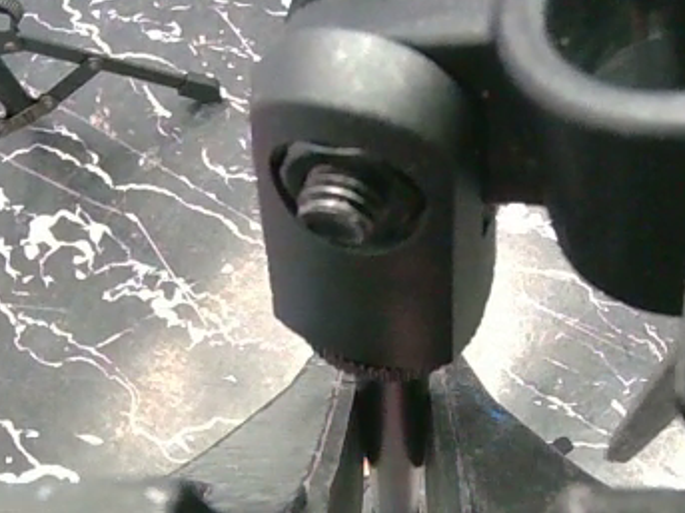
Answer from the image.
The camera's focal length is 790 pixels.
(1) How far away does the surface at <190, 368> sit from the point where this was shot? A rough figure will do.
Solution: That's 38 cm.
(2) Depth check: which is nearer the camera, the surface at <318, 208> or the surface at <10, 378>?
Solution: That's the surface at <318, 208>.
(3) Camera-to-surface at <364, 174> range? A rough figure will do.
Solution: Around 7 cm.
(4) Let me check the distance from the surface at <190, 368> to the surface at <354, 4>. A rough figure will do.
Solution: Approximately 33 cm.
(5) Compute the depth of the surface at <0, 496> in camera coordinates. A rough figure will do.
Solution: About 4 cm.
